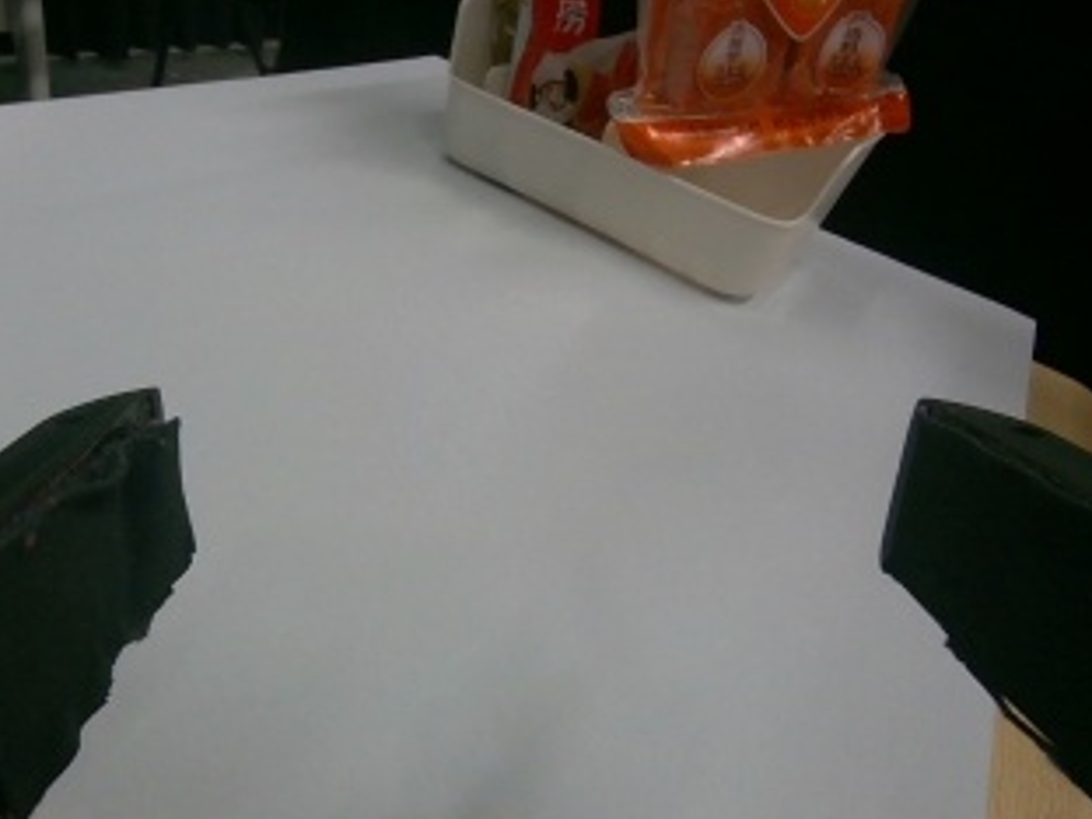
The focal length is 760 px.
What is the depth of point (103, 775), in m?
0.155
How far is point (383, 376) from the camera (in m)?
0.285
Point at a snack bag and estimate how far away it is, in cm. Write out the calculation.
Position in the image: (764, 78)
Edges: (642, 73), (883, 73)
Size in the image = 883 − 642 = 241 px
Real size ≈ 11.9 cm
Distance from the camera = focal length × real size / size in the image = 760 × 11.9 / 241 = 37.5 cm
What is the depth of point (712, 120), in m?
0.371
